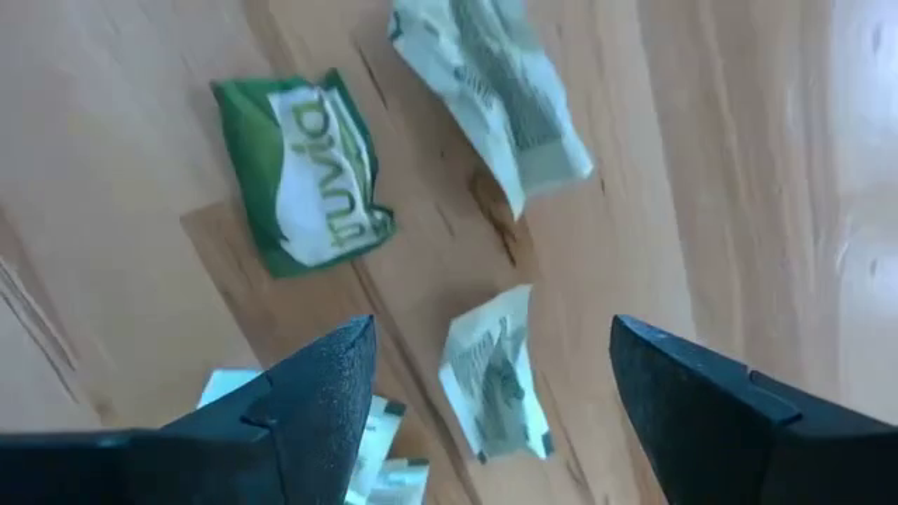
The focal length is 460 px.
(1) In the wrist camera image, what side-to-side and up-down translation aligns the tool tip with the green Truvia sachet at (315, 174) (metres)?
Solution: left 0.046, up 0.034
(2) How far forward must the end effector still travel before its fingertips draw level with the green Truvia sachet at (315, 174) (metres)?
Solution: 0.019
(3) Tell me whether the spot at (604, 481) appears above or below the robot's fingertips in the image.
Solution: below
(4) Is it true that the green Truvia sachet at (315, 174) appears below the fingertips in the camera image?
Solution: no
